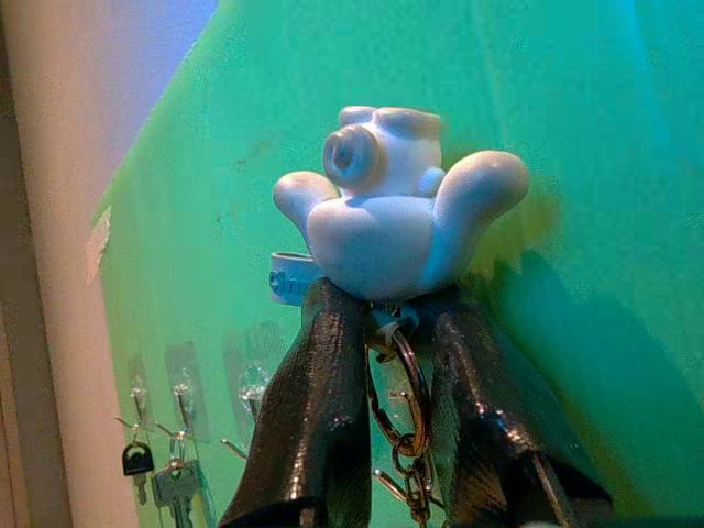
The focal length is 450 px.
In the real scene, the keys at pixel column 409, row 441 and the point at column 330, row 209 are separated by 5 centimeters, point to point.
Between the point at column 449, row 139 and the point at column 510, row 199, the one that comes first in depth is the point at column 510, row 199.
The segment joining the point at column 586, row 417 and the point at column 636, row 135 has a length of 5 centimeters.
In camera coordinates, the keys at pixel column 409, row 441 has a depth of 9 centimeters.
